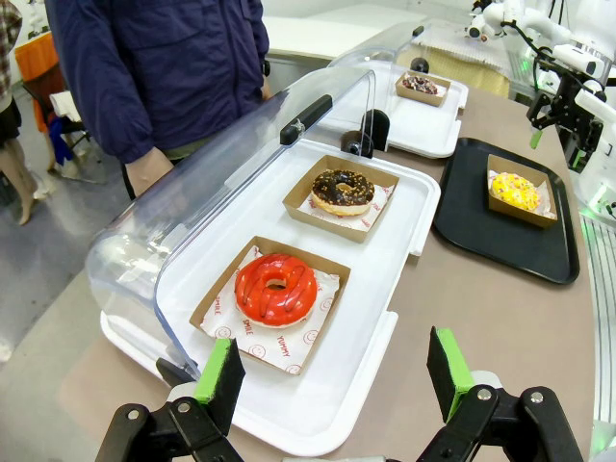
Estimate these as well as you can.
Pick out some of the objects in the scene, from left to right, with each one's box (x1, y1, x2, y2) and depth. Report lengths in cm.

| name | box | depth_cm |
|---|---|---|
| orange chair | [15, 33, 90, 170] | 159.1 |
| clear plastic cover | [86, 68, 374, 324] | 23.4 |
| white plastic tray | [156, 141, 440, 456] | 31.4 |
| cardboard tray | [190, 237, 350, 371] | 43.5 |
| red donut | [235, 254, 318, 327] | 38.5 |
| cardboard tray | [283, 155, 399, 243] | 50.3 |
| chocolate donut | [312, 169, 374, 216] | 50.1 |
| white plastic tray | [320, 61, 468, 158] | 71.1 |
| cardboard tray | [396, 70, 451, 107] | 79.0 |
| chocolate donut | [402, 74, 438, 94] | 82.0 |
| black tray | [434, 139, 579, 284] | 51.9 |
| cardboard tray | [486, 154, 558, 228] | 59.8 |
| yellow donut | [491, 172, 540, 211] | 51.2 |

